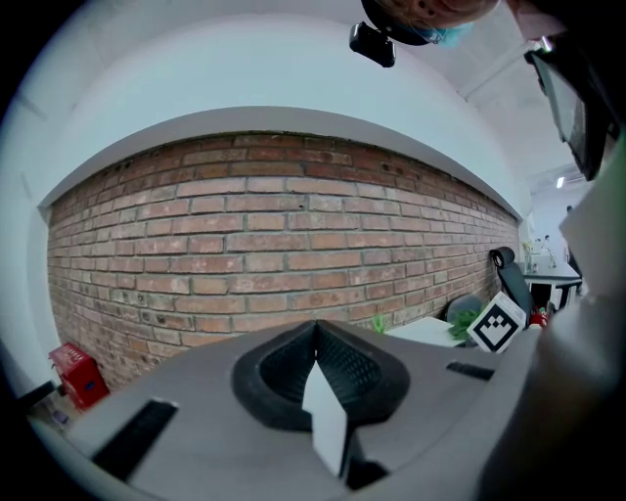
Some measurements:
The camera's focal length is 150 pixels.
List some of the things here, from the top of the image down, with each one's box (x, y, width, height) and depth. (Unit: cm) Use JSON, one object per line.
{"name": "green potted plant", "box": [371, 314, 17, 20], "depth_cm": 37.0}
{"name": "white desk", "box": [387, 317, 77, 30], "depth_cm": 41.2}

